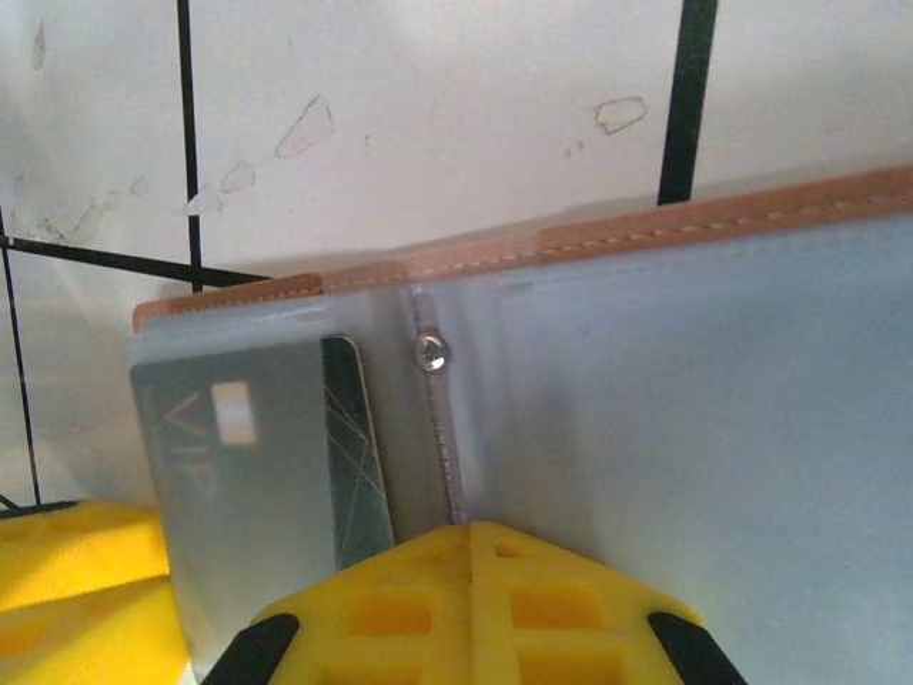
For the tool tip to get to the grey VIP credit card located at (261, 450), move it 3.7 cm to the left, 1.1 cm up and 1.4 cm forward.
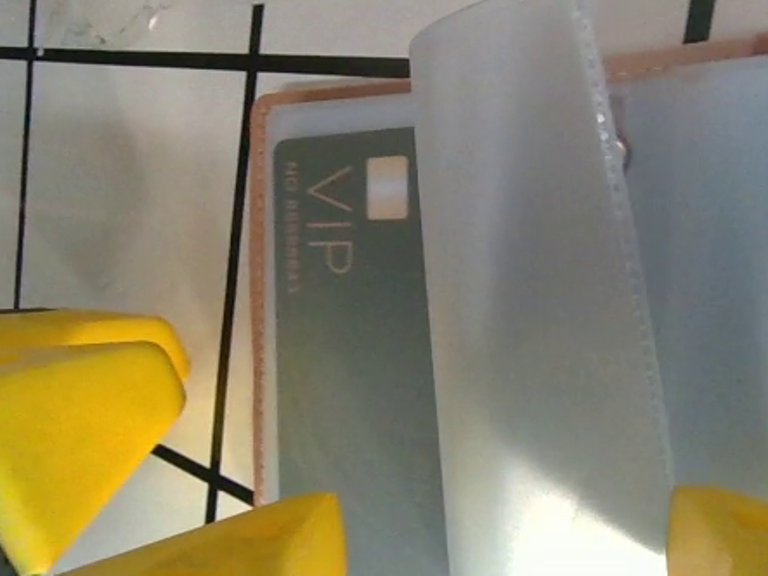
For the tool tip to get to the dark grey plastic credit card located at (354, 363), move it 2.7 cm to the left, 0.1 cm up and 3.8 cm forward.
